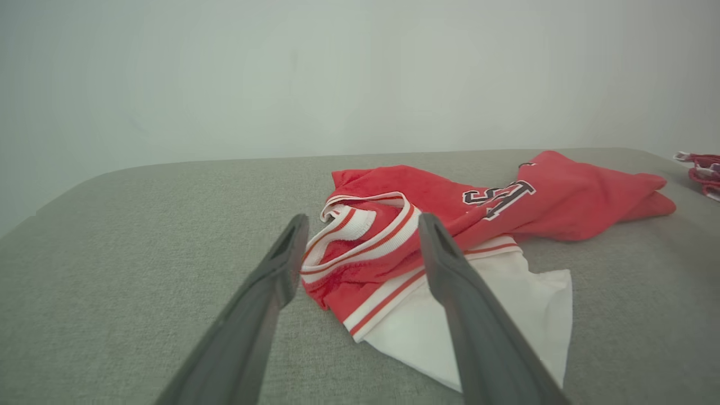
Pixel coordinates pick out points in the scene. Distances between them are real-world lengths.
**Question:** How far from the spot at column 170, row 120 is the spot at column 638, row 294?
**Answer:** ~74.3 cm.

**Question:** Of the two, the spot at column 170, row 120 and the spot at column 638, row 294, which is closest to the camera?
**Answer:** The spot at column 638, row 294.

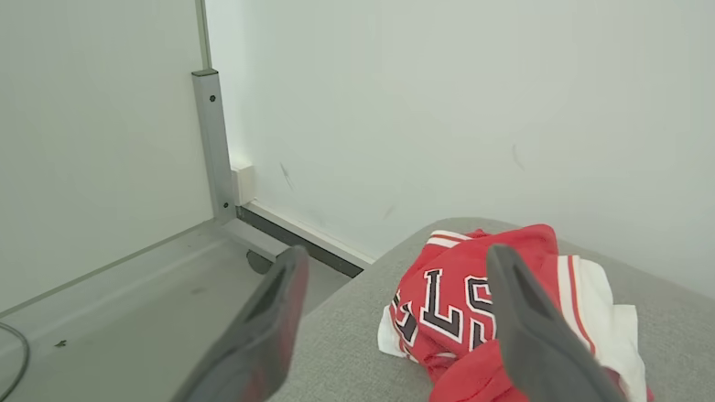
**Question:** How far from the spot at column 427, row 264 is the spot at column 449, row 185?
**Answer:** ~39.6 cm.

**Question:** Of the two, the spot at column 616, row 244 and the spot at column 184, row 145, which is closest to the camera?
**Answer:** The spot at column 616, row 244.

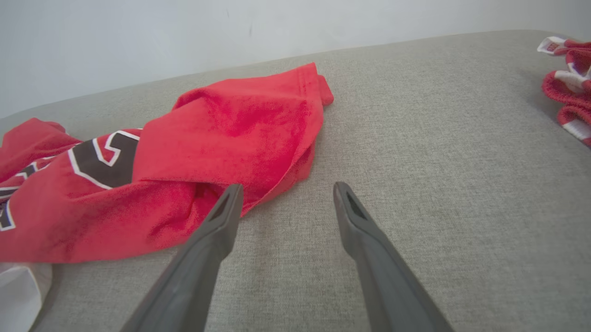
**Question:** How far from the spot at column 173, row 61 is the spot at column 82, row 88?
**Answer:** ~26.4 cm.

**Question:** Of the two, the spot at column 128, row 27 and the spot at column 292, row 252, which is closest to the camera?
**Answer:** The spot at column 292, row 252.

